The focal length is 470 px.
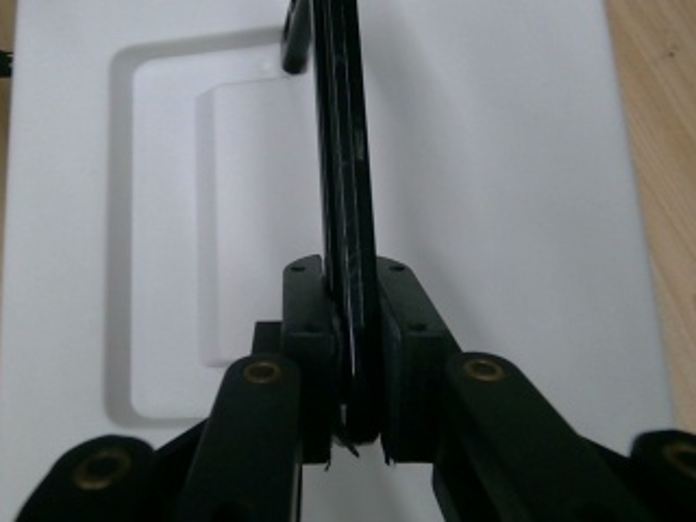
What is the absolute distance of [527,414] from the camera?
63 millimetres

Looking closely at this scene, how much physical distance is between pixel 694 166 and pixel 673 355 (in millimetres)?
103

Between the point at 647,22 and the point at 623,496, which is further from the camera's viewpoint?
the point at 647,22

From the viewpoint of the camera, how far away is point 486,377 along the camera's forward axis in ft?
0.231

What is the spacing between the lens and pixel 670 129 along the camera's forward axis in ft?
0.904

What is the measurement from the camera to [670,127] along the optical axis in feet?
0.905

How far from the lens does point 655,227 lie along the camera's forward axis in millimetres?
267

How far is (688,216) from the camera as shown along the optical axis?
0.268 metres

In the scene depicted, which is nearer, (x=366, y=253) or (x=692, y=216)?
(x=366, y=253)

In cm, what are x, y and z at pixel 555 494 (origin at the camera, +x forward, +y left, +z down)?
(5.1, -2.1, 2.4)

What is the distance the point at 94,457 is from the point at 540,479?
1.99 inches

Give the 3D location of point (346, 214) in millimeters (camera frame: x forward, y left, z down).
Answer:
(84, 0, -8)

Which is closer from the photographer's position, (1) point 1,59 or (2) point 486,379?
(2) point 486,379

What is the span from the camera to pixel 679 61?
28.1 cm

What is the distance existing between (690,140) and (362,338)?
277 mm

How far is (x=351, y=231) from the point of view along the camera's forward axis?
0.084m

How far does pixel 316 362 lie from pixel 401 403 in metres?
0.015
